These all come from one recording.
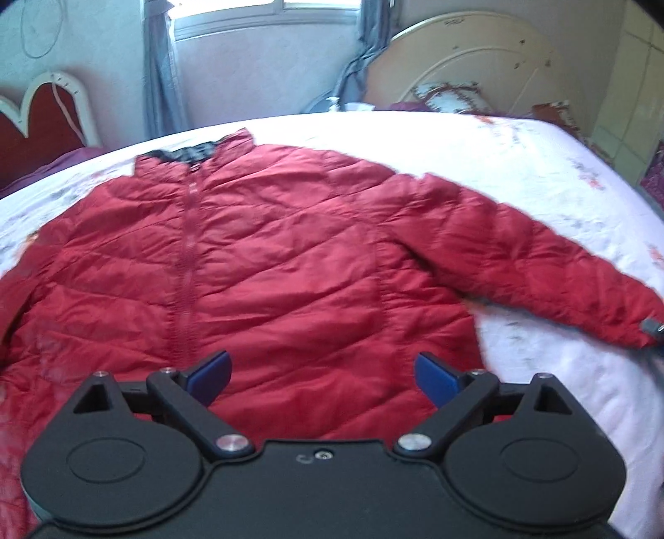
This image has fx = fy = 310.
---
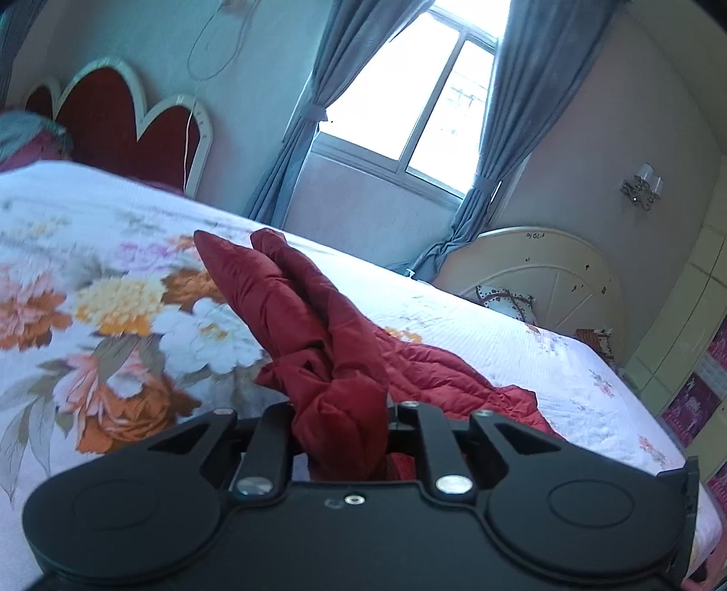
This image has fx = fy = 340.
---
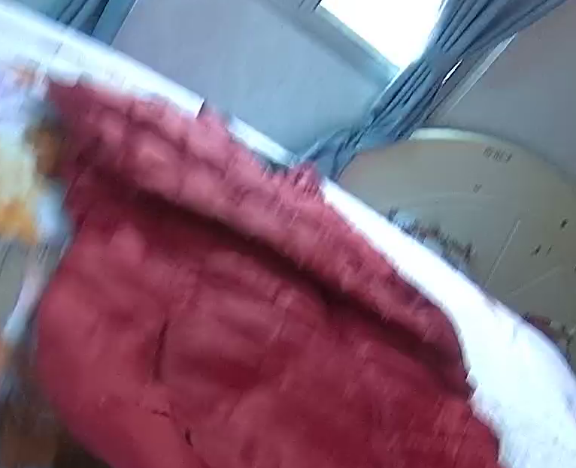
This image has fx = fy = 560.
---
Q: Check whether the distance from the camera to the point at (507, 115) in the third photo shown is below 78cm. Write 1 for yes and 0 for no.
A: 0
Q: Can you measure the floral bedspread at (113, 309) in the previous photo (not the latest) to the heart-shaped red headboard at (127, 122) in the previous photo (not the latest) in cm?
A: 135.8
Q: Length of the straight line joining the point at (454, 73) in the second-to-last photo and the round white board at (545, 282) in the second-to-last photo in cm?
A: 121.0
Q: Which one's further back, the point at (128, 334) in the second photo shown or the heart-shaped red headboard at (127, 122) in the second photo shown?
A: heart-shaped red headboard at (127, 122) in the second photo shown
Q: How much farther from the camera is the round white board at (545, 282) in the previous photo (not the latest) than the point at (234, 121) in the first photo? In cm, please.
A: 45.7
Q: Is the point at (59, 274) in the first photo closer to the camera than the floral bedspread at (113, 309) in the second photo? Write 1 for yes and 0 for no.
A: 1
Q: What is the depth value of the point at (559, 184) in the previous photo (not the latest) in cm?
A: 148.1
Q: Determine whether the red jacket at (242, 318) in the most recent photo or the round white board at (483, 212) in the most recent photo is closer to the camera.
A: red jacket
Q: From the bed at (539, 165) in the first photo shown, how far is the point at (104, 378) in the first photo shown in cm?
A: 66.3
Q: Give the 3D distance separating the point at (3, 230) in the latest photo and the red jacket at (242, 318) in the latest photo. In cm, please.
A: 13.8
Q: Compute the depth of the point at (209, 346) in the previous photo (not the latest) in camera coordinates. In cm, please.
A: 31.9
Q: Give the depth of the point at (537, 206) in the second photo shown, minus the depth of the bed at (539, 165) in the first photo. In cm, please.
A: 109.3
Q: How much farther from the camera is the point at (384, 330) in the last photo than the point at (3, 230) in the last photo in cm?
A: 17.6
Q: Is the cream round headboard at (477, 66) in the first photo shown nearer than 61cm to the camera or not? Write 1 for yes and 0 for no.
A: 0
